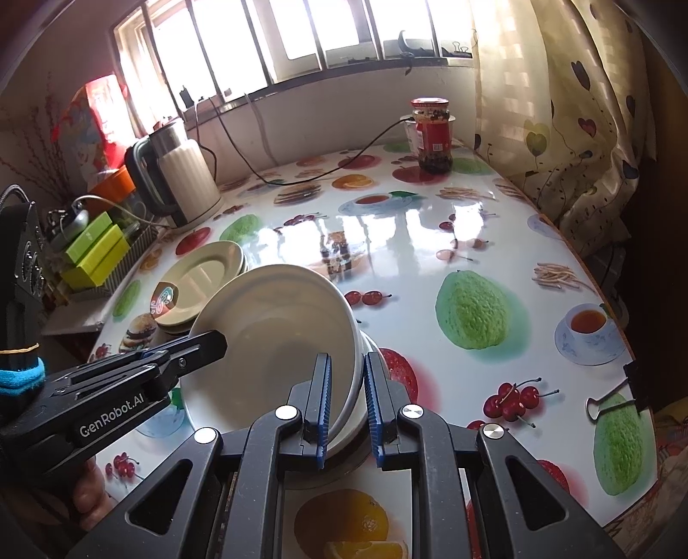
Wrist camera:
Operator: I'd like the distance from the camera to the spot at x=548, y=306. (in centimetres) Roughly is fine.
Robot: Roughly 20 cm.
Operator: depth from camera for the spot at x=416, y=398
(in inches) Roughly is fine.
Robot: I'd say 7 in.
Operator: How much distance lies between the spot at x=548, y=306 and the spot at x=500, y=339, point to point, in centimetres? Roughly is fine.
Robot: About 7 cm.
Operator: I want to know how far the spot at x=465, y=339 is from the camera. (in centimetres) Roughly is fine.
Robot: 21 cm or so.
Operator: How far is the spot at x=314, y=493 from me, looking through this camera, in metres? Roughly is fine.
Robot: Close to 0.15 m.
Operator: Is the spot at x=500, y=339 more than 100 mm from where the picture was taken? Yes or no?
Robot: Yes.
